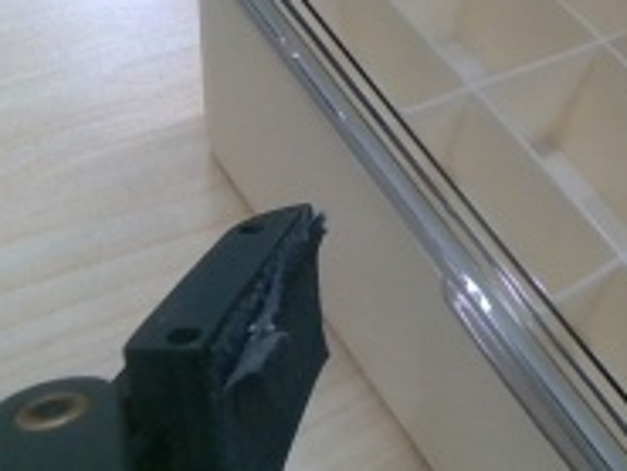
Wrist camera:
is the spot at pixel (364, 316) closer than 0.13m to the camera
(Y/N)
N
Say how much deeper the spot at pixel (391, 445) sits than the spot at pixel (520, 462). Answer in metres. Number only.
0.049
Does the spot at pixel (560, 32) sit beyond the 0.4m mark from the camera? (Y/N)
N
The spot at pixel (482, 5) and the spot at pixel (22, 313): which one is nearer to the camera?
spot at pixel (22, 313)
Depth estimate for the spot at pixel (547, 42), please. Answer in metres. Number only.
0.241
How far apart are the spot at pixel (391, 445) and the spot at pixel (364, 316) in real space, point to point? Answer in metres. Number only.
0.037
